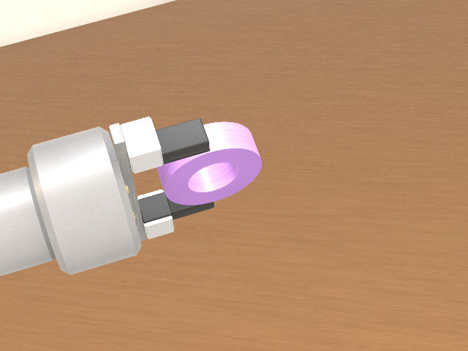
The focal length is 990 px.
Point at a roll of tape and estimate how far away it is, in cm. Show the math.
Pixel: (215, 177)
Endpoints: (161, 182), (255, 145)
Span in the image = √((255 − 161)² + (182 − 145)²) = 101 px
Actual span ≈ 6.0 cm
Depth = focal length × actual span ÷ span in the image = 990 × 6.0 ÷ 101 = 58.8 cm
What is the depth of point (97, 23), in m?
4.131
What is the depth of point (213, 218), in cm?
254.1
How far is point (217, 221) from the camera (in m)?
2.525
